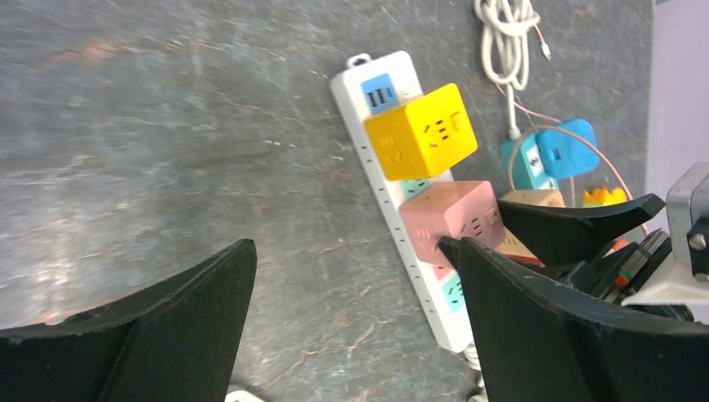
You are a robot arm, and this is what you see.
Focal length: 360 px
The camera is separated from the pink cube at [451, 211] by 28.5 cm.
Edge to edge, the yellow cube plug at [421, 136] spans 8.0 cm.
